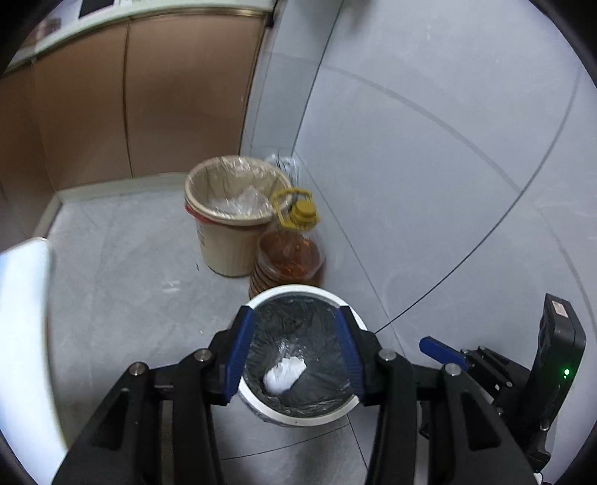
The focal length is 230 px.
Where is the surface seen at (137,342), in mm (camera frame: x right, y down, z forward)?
(-425, 244, 470)

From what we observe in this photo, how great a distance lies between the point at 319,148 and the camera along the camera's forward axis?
543mm

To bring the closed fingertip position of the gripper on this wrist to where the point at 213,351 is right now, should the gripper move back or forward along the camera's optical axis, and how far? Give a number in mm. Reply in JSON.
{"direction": "back", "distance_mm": 50}

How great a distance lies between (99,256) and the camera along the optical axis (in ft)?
1.890

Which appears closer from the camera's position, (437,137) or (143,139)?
(437,137)

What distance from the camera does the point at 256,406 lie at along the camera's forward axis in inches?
10.32

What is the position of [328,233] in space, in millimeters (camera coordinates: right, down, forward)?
(79, -43, 541)

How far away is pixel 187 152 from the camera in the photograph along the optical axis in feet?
2.430

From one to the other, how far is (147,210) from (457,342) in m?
0.997

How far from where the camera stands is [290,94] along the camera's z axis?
538mm

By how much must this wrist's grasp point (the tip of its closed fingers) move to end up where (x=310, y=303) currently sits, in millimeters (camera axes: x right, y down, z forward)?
(28, 62, 293)

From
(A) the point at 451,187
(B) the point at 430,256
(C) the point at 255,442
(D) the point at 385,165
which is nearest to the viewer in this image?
(A) the point at 451,187

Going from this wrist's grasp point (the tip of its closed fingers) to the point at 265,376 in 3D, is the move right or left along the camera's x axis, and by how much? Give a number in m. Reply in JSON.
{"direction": "left", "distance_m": 0.069}

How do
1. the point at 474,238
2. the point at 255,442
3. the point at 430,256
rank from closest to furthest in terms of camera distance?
the point at 474,238
the point at 430,256
the point at 255,442

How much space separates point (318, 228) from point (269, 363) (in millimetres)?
356

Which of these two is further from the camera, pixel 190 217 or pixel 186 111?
pixel 190 217

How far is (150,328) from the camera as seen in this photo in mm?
510

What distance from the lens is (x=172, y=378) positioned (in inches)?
2.66

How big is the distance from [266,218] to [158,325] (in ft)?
1.367

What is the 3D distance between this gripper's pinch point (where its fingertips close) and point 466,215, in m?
0.242

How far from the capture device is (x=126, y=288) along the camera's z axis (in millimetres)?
552

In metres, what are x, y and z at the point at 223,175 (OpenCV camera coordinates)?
(-0.207, -0.216, 0.608)

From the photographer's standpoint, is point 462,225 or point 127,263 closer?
point 462,225

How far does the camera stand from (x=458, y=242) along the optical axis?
237mm

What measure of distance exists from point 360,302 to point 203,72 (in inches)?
31.66

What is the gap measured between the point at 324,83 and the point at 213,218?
1.456ft

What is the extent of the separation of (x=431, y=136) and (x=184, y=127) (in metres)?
0.765
